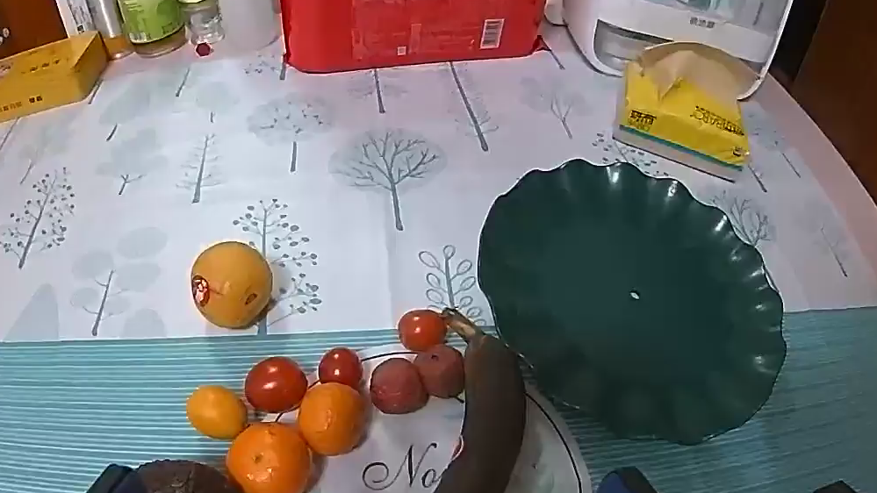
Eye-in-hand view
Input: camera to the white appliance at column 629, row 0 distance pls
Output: Its depth is about 42.1 centimeters.
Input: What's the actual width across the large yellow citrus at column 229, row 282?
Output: 5.0 centimeters, roughly.
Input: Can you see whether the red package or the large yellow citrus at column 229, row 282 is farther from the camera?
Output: The red package, by depth.
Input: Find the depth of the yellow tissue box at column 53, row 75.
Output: Looks like 49.4 centimeters.
